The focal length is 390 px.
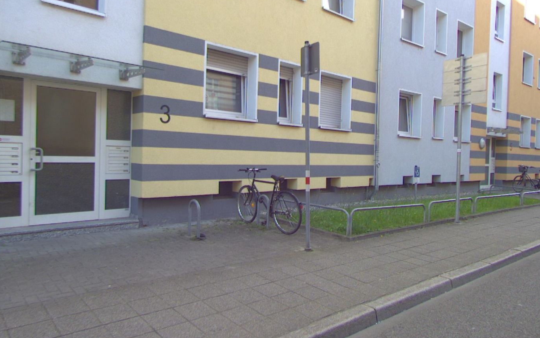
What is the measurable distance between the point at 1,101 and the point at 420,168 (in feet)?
36.1

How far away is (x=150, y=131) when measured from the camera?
21.5ft

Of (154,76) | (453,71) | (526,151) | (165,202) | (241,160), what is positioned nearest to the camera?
(154,76)

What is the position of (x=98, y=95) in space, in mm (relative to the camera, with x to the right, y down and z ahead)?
(-2830, -1167, 6404)

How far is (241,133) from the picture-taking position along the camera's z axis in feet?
25.8

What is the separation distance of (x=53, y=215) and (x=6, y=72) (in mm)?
2116

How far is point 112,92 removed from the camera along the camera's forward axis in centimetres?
655

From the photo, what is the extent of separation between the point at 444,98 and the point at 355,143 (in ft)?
7.88

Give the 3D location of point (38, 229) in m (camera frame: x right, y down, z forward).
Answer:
(-3.32, 0.83, 5.61)

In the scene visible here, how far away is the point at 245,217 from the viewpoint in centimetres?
746

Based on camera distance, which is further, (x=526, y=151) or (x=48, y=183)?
(x=526, y=151)

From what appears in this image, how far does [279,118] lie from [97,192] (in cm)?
422

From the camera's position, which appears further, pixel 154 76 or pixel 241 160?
pixel 241 160

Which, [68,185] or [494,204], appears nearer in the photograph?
[68,185]

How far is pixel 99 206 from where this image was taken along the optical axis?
21.4 ft

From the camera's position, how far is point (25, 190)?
5754 mm

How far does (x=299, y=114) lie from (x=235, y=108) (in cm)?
161

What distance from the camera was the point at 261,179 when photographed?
721cm

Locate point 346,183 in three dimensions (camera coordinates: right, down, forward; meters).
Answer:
(1.98, 0.35, 10.20)

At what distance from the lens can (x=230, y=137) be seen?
7.66 m

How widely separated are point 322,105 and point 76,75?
5861 mm

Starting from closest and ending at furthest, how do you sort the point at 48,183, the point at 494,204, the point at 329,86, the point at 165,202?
1. the point at 48,183
2. the point at 165,202
3. the point at 329,86
4. the point at 494,204

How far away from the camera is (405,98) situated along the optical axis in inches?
509
